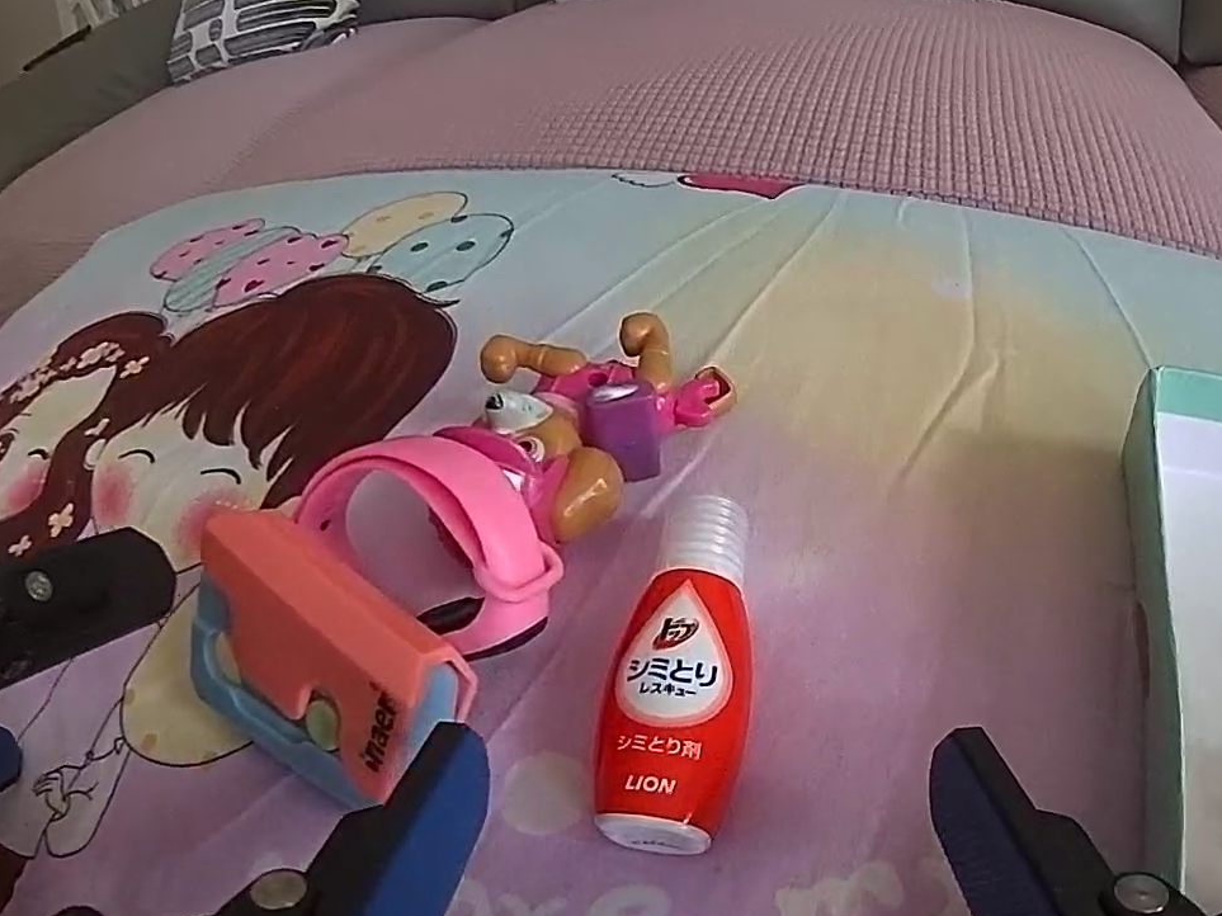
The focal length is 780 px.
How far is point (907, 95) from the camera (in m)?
0.373
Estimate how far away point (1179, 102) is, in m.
0.422
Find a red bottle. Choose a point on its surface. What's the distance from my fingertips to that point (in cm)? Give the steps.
Where the fingertips would meet: pixel (708, 743), depth: about 12.9 cm
Red bottle: pixel (676, 699), depth: about 13.6 cm
Forward = object depth - fingertip depth = 13.6 - 12.9 = 0.7 cm
Right of the fingertips: about -0.6 cm
Down from the fingertips: about -0.6 cm
Total distance = sqrt(forward^2 + right^2 + down^2) = sqrt(0.7^2 + (-0.6)^2 + (-0.6)^2) = 1.1 cm
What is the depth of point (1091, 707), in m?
0.142
